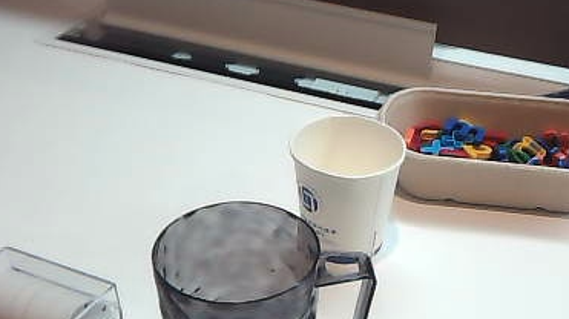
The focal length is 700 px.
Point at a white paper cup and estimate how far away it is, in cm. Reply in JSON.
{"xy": [348, 158], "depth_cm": 47.2}
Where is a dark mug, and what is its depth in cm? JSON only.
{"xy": [240, 267], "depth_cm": 37.7}
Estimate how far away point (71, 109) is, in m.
0.604
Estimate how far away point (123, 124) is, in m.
0.591
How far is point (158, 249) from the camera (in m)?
0.323
